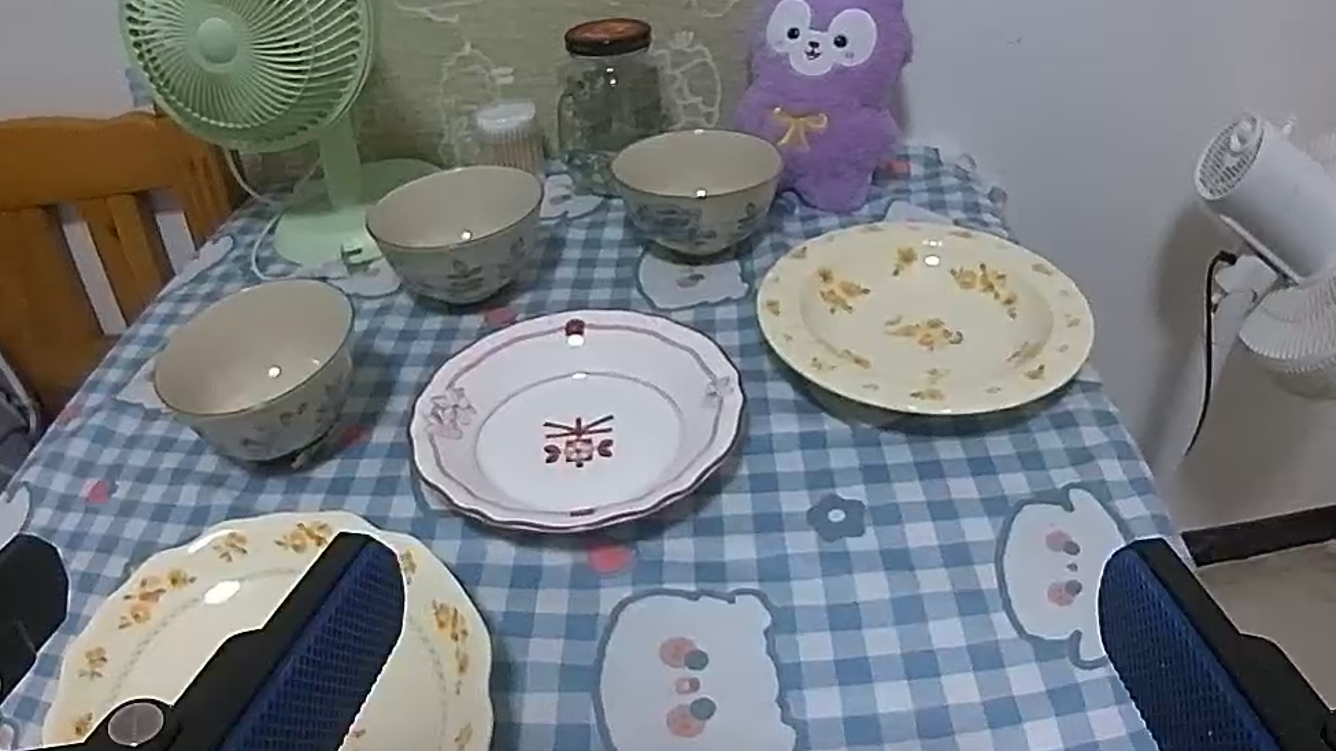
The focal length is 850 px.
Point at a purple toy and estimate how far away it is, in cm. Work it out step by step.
Pixel: (825, 40)
Edge pixels: (750, 65), (896, 83)
Size in pixels = sqrt((896 - 750)^2 + (83 - 65)^2) = 147 px
Physical size ≈ 11.9 cm
Distance from the camera = focal length * physical size / size in pixels = 850 * 11.9 / 147 = 68.8 cm
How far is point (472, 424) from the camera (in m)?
0.445
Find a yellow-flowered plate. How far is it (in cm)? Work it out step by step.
Pixel: (917, 318)
Edge pixels: (758, 306), (1092, 330)
Size in pixels = sqrt((1092 - 758)^2 + (330 - 306)^2) = 335 px
Physical size ≈ 20.4 cm
Distance from the camera = focal length * physical size / size in pixels = 850 * 20.4 / 335 = 51.8 cm
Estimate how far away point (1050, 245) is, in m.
0.860
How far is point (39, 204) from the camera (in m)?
0.729
